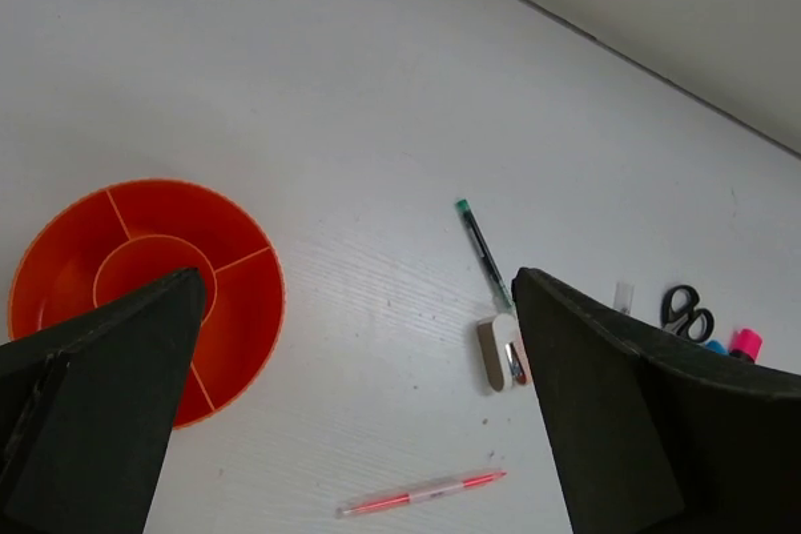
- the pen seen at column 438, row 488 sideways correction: right 2.1 inches
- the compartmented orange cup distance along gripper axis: 4.5 inches
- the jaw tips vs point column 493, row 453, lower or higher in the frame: higher
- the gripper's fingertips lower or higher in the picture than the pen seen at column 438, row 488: higher
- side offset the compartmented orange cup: left 7.1 inches
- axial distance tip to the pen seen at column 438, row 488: 0.5 inches
